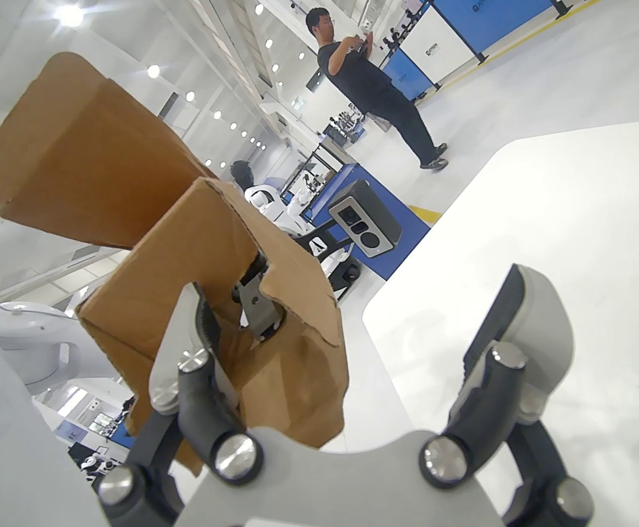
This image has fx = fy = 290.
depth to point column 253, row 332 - 0.17m.
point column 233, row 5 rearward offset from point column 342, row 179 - 2.90m.
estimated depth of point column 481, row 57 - 3.61m.
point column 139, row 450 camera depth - 0.07m.
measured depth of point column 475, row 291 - 0.47m.
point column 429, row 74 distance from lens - 4.48m.
